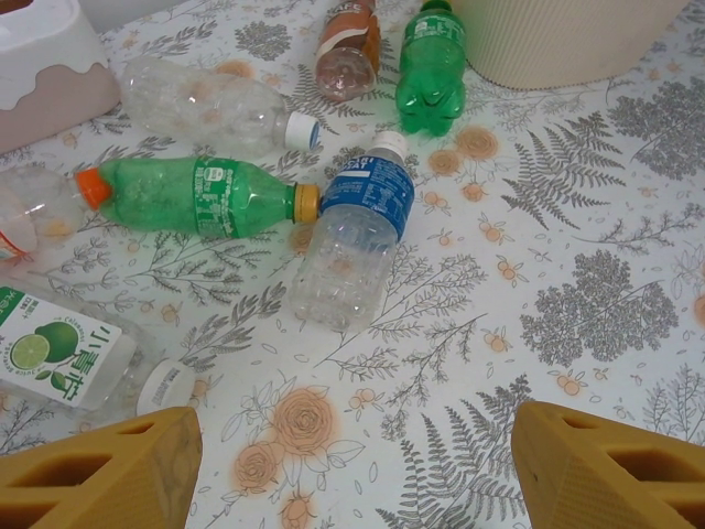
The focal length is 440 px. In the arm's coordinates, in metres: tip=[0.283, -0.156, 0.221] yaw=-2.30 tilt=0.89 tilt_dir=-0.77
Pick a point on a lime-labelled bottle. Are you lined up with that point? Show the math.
Lime-labelled bottle: pixel (66, 364)
Where the gripper would land if it went straight down: (345, 456)
Gap right in the image ~ -0.174 m
Gap up in the image ~ 0.052 m
Image right, in the arm's axes = (cos(yaw), sin(yaw)) = (cos(-2.30), sin(-2.30)) = (-0.666, -0.746)
Image up, in the arm's axes = (-sin(yaw), cos(yaw)) = (0.746, -0.666)
Move = gap right * image right + gap up * image up = -0.174 * (-0.666, -0.746) + 0.052 * (0.746, -0.666) = (0.155, 0.095) m
Target = tip + move = (0.283, -0.156) + (0.155, 0.095) = (0.438, -0.061) m
Length of the move = sqrt(0.155**2 + 0.095**2) = 0.182 m
Lined up (within 0.02 m)? 0.182 >= 0.02, so no
